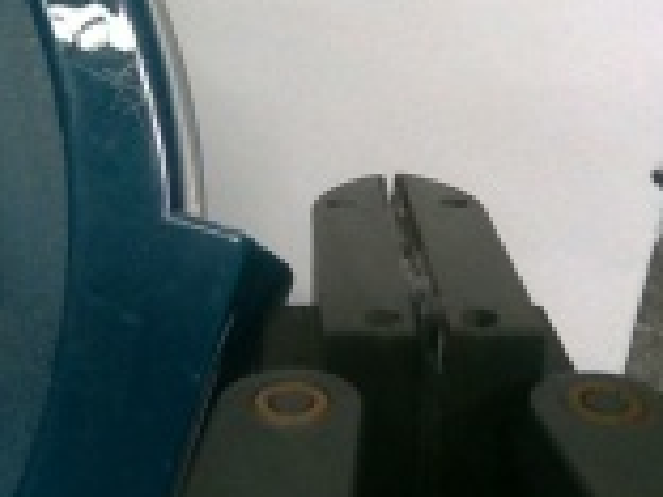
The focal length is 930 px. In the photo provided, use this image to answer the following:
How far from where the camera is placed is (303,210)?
15.7 cm

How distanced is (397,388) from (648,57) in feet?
0.34

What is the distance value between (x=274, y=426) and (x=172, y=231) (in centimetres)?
2.9

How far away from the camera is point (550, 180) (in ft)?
0.52

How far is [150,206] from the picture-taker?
9.2 cm

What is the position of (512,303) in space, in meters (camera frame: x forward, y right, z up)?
(0.084, 0.016, -0.005)

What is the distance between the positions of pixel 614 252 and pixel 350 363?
0.09 meters

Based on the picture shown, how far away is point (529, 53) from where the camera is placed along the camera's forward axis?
0.16m

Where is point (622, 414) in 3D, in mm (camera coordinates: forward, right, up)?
(73, 23, -13)

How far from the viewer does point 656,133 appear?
0.16 m

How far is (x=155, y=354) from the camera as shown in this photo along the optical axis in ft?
0.30

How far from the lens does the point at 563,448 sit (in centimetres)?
6.8

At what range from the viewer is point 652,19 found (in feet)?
0.53

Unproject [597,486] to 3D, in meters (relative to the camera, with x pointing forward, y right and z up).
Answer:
(0.064, 0.018, -0.016)

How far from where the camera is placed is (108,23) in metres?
0.09
